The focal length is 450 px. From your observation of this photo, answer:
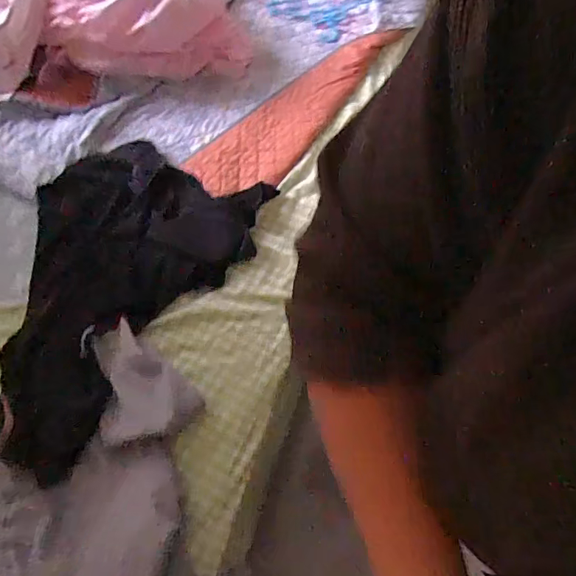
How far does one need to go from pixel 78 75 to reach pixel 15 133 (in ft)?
0.607

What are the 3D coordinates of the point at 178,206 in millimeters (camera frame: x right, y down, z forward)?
(-210, -155, 868)

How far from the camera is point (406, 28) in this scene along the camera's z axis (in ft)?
3.532

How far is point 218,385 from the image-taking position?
2.451ft

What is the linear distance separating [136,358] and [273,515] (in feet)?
1.097

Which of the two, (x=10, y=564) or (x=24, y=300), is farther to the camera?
(x=24, y=300)

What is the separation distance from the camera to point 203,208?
0.880m

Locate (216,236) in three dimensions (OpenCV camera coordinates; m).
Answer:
(-0.140, -0.100, 0.888)

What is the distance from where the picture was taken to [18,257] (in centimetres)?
86.1

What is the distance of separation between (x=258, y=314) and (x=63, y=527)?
0.438 m

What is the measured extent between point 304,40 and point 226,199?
0.475 m

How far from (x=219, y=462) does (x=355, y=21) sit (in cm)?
103.3

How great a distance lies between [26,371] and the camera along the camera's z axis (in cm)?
76.8

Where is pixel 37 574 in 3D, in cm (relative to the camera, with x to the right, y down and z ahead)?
(-35.5, 40.7, 63.1)

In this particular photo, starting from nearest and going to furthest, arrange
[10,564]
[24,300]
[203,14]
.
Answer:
[10,564] < [24,300] < [203,14]

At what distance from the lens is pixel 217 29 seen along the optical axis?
967 millimetres

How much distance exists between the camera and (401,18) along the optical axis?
1.118m

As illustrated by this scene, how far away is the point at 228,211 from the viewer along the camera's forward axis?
2.918 ft

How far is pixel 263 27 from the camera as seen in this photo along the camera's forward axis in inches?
42.81

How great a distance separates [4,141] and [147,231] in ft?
1.328

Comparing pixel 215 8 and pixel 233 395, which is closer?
pixel 233 395

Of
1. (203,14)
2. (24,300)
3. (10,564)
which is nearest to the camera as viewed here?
(10,564)
